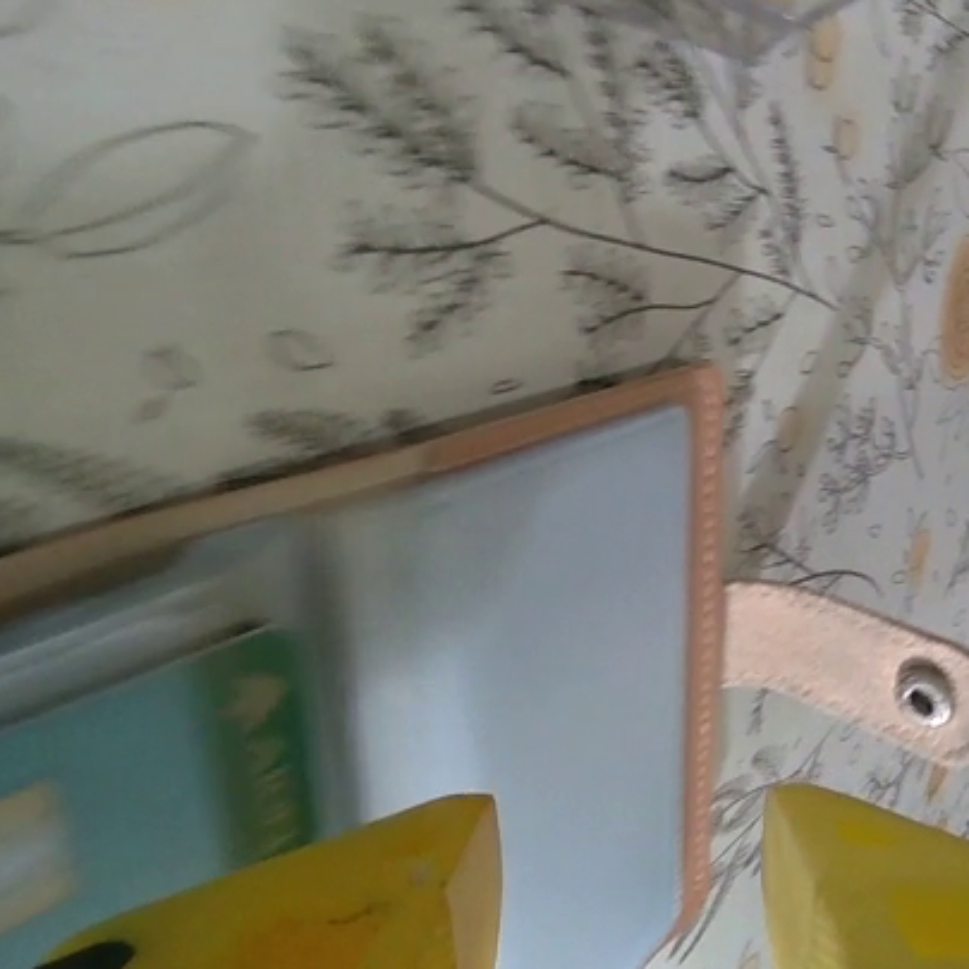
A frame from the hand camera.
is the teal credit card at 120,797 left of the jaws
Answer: yes
